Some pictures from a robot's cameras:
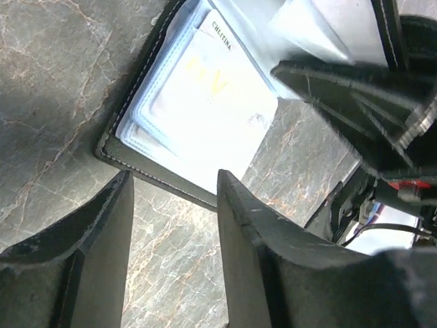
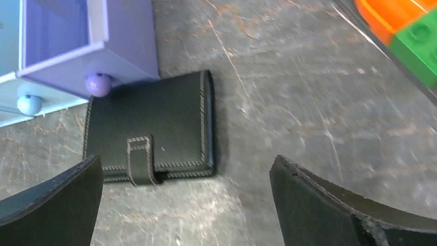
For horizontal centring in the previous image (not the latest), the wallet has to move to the left.
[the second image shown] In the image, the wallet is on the left.
